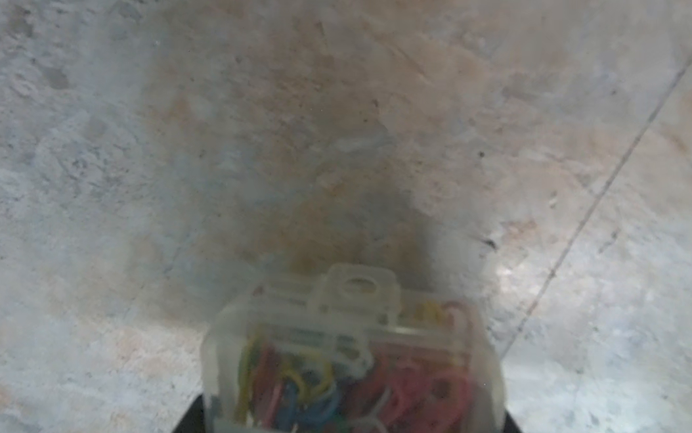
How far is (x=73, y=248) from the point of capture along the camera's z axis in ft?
0.38

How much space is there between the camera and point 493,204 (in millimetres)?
102

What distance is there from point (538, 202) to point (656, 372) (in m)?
0.06

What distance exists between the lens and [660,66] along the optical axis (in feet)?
0.29

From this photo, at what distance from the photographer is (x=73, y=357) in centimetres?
12.9

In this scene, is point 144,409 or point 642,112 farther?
point 144,409

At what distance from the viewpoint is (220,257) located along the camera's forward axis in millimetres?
113

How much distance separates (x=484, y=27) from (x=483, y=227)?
1.67 inches

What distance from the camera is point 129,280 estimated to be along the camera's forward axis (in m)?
0.12

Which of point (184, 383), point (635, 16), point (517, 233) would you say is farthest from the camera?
point (184, 383)

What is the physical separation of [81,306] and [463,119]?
10.9 centimetres

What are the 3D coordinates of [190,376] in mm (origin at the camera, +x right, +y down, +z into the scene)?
(-43, 41, 129)

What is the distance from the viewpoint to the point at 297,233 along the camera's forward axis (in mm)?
109

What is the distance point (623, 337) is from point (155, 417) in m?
0.13

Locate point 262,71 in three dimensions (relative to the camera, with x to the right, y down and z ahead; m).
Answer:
(-0.018, -0.030, 0.094)

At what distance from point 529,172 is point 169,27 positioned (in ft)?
0.28

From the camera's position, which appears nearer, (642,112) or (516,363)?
(642,112)

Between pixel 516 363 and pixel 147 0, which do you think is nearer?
pixel 147 0

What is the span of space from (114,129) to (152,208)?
2.0 centimetres

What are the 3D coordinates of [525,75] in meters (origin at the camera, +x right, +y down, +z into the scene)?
(0.038, -0.028, 0.091)

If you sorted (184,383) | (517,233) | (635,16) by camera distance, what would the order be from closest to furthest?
(635,16)
(517,233)
(184,383)

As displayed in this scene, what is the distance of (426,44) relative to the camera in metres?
0.09

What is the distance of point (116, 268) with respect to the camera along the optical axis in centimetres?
11.7
